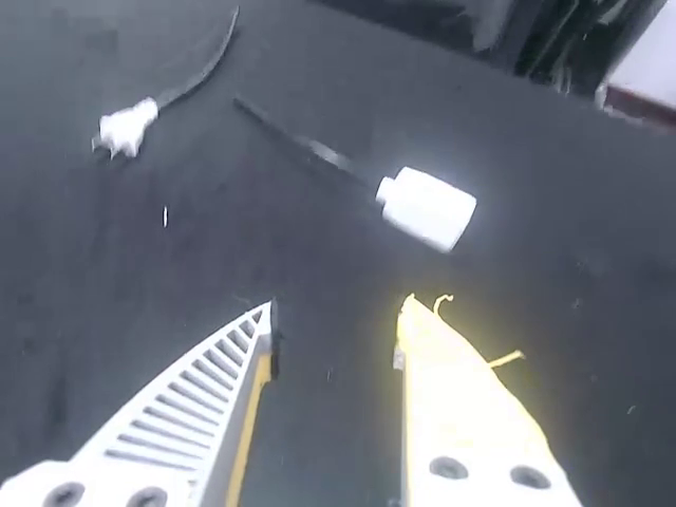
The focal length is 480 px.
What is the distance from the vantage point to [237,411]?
93 mm

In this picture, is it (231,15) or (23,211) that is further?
(231,15)

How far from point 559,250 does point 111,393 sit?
0.27 m

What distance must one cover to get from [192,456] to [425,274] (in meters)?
0.22

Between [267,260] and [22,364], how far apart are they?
0.413 feet

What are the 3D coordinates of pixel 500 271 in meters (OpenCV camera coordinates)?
(0.104, 0.015, 0.288)

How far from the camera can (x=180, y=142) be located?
31.0cm

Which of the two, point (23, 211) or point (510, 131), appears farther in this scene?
point (510, 131)

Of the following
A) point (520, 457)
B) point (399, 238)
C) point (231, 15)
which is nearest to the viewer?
point (520, 457)

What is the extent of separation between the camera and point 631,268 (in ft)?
0.99

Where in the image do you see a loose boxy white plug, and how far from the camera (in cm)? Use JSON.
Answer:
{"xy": [425, 207], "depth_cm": 27.9}

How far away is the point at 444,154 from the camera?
33.7cm

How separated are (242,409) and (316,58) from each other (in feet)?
1.10

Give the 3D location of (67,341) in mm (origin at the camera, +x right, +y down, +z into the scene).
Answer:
(-123, 45, 229)

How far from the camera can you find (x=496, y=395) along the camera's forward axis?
91 mm

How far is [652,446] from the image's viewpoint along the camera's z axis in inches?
9.48

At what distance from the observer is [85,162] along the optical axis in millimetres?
290

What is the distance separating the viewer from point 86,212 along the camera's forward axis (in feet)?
0.88

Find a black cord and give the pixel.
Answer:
(290, 143)
